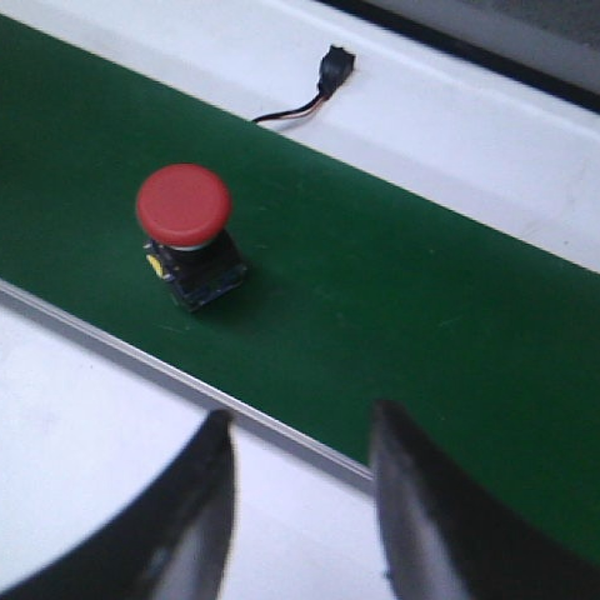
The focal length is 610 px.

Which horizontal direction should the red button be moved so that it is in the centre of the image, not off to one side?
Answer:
right
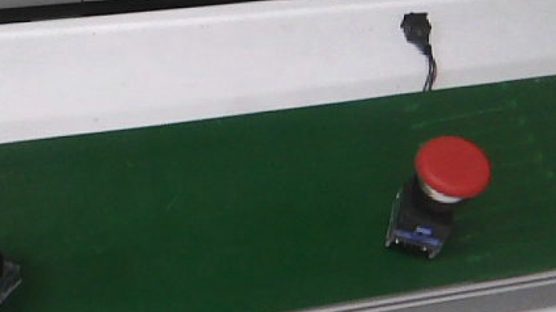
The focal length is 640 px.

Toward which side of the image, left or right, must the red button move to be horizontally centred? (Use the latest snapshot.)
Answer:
left
